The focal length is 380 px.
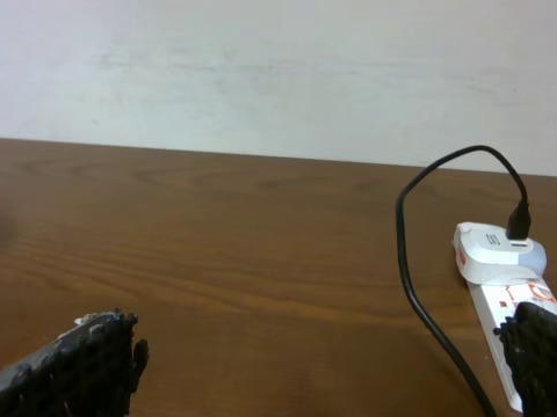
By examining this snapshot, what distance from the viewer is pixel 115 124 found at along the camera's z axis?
684 mm

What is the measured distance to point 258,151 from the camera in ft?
2.132

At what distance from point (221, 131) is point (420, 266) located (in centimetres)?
41.0

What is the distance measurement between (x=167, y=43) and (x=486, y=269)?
54.3 centimetres

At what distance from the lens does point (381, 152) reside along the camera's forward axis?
60.2 centimetres

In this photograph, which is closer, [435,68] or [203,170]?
[435,68]

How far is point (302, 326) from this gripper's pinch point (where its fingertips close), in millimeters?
238

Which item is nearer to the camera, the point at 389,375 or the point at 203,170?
the point at 389,375

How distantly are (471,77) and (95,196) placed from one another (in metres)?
0.559

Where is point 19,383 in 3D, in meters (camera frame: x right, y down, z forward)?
(-0.045, 0.031, 0.070)

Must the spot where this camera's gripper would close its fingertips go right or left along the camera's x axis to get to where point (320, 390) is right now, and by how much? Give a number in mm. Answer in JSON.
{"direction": "right", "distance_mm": 23}

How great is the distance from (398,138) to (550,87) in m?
0.222

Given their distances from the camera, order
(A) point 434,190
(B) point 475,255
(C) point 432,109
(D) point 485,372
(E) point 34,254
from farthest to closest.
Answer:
(C) point 432,109 > (A) point 434,190 > (E) point 34,254 > (B) point 475,255 > (D) point 485,372

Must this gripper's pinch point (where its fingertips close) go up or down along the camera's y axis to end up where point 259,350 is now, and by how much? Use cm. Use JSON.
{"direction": "down", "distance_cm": 7.9}

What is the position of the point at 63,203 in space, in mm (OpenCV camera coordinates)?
(-289, -7, 532)

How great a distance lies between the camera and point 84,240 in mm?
452

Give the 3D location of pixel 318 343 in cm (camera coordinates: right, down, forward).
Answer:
(3.3, 11.0, 30.5)

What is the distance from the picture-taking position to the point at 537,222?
43.6cm

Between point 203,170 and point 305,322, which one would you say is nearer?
point 305,322

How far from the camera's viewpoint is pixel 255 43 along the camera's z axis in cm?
56.2

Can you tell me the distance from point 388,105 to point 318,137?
0.396 feet

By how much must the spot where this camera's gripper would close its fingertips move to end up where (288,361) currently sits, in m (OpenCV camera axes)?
(0.000, 0.085, 0.198)

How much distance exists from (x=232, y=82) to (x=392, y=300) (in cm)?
42.3

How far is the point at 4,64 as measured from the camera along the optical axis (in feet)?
2.205

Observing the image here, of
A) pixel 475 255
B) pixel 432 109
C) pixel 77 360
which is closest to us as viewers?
pixel 77 360

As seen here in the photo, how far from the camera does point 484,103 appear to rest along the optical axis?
0.530 m

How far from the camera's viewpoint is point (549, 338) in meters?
0.072
